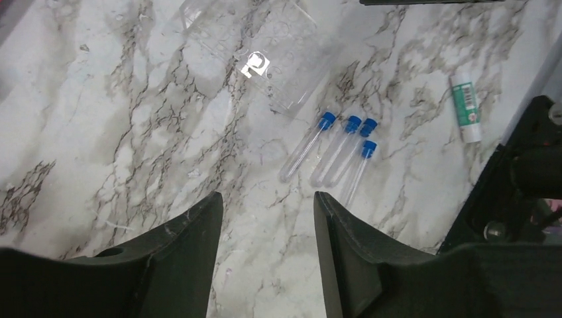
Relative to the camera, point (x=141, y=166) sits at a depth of 26.0 cm.
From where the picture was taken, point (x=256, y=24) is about 28.6 cm away.
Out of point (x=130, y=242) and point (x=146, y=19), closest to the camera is point (x=130, y=242).
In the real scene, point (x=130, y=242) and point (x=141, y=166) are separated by 19.8 cm, point to point.
